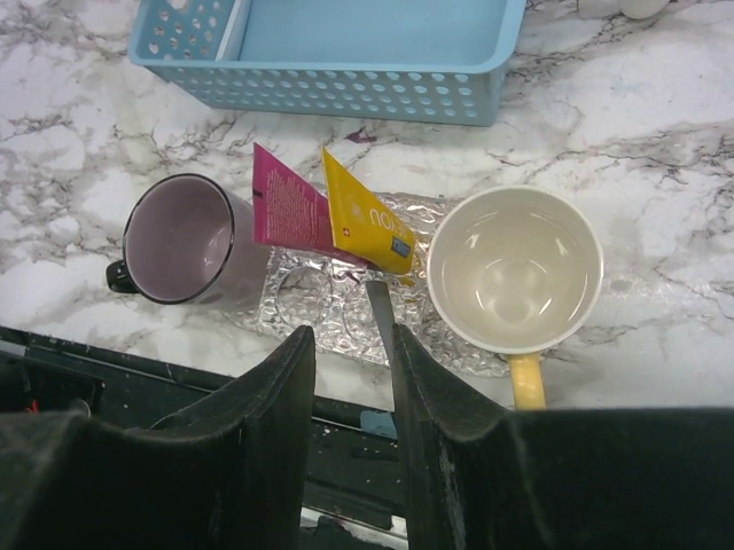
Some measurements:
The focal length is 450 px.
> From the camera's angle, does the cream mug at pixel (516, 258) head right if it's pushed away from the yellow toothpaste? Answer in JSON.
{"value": "yes"}
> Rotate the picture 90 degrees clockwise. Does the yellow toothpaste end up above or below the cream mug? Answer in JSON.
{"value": "above"}
